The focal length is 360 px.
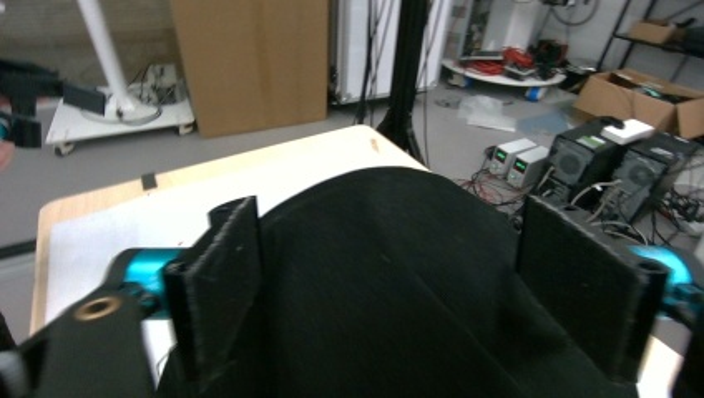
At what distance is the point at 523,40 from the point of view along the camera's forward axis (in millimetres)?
2828

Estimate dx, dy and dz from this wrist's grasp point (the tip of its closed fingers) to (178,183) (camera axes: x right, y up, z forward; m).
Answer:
(-0.293, 0.031, 0.477)

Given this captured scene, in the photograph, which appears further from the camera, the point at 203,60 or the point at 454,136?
the point at 454,136

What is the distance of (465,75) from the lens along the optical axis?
8.939 ft

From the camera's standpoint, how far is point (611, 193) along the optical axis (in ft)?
4.86

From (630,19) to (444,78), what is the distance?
1.39 meters

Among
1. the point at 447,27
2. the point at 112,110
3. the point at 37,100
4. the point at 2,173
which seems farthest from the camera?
the point at 447,27

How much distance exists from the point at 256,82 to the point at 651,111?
2.19 m

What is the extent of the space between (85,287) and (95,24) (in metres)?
1.73

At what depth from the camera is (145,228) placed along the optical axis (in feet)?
1.61

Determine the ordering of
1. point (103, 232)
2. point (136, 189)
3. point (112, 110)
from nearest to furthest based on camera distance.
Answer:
point (103, 232) → point (136, 189) → point (112, 110)

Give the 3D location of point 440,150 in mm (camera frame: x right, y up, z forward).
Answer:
(502, 273, 2040)

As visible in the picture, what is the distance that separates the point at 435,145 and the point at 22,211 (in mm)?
1948

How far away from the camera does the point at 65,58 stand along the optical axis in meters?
2.15

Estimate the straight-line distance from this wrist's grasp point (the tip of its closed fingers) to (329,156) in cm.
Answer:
55.7

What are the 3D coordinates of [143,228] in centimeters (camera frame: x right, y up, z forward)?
(-28.4, -4.1, 49.0)

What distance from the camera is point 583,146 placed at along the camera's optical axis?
4.504ft

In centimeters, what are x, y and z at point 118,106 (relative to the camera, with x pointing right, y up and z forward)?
(-123.4, 48.4, 189.5)

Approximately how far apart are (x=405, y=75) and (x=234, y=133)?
104.2 cm

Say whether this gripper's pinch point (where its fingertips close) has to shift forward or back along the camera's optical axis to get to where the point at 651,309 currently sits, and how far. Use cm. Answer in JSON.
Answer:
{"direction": "back", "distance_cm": 4.8}

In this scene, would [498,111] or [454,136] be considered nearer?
[454,136]

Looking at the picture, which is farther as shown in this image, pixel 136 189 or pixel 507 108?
pixel 507 108

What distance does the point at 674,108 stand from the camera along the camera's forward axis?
1.95 meters

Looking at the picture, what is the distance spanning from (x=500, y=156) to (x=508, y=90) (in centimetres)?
130.2

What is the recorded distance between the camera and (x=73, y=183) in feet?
5.21

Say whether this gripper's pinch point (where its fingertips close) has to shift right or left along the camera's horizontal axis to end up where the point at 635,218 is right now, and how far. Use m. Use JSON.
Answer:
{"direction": "right", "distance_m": 1.175}

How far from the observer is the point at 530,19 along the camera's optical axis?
2.73 metres
